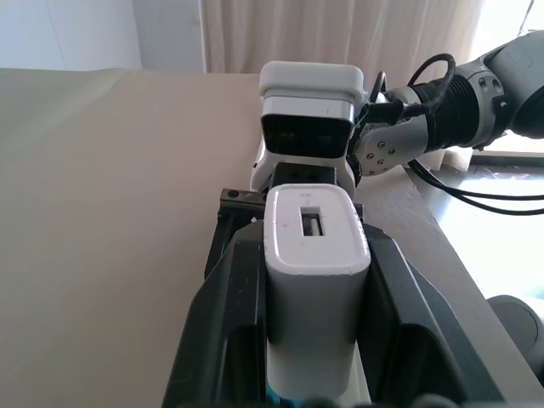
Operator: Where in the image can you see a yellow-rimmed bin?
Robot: Not in frame.
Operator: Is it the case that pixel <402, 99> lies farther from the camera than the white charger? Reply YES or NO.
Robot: YES.
